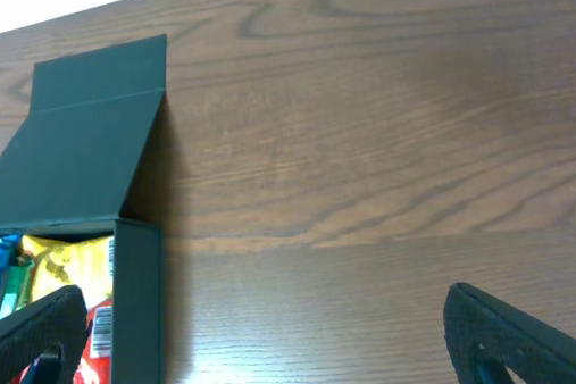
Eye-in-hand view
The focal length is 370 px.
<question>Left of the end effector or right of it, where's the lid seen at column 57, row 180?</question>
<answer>left</answer>
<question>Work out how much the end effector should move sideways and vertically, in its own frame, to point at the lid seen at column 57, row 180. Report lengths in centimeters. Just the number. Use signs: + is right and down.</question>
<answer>[-21.2, 8.9]</answer>
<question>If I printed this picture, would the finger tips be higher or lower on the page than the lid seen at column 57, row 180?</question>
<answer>lower</answer>
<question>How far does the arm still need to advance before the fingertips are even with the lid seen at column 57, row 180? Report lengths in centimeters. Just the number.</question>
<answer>27.2</answer>
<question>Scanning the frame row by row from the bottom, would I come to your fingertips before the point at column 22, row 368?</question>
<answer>no</answer>
